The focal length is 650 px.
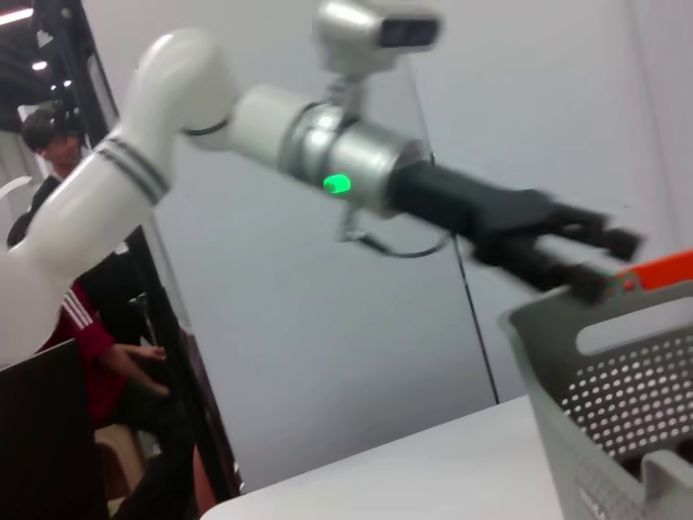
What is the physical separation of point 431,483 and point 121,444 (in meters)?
2.101

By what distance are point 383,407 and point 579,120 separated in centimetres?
47.8

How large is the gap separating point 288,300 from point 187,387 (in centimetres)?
53.3

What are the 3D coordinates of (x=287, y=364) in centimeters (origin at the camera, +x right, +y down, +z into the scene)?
(-9.4, 14.4, 94.2)

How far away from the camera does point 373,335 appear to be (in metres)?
0.941

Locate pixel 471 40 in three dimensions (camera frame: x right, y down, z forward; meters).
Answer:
(0.153, -0.289, 0.853)

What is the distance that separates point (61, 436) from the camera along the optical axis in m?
0.869

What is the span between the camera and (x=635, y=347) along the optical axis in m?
0.593

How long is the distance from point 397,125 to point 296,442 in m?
0.477

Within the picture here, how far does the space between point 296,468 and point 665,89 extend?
707 millimetres

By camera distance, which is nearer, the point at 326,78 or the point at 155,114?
the point at 155,114

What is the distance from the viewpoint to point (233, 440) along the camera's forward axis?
0.960 m

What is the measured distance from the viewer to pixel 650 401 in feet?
1.964

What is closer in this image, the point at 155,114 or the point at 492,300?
the point at 155,114

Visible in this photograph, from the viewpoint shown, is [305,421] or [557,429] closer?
[557,429]

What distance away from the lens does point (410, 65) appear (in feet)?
2.864

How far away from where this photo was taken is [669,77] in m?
0.785

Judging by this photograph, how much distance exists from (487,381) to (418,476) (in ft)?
0.836

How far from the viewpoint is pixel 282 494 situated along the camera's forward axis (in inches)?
31.58

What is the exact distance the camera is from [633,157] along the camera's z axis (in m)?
0.861

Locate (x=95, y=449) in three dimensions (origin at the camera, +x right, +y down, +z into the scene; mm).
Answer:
(-364, 262, 938)
